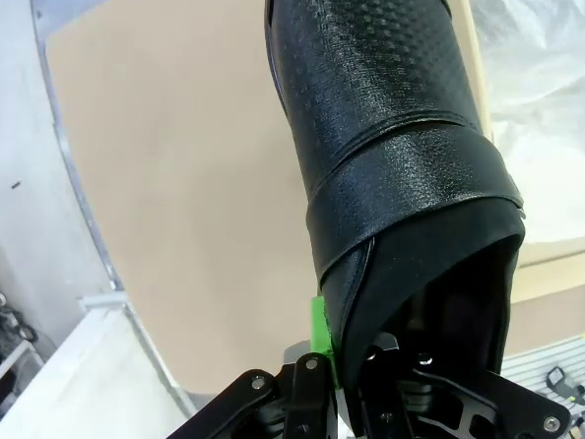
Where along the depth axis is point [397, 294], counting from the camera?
8.9 cm

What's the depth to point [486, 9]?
28.9 cm

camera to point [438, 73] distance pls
10.1 cm

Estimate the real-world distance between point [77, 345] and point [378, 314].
175.9 cm

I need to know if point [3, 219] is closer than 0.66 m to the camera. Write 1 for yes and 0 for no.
0

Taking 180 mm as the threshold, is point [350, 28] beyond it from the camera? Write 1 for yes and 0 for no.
0

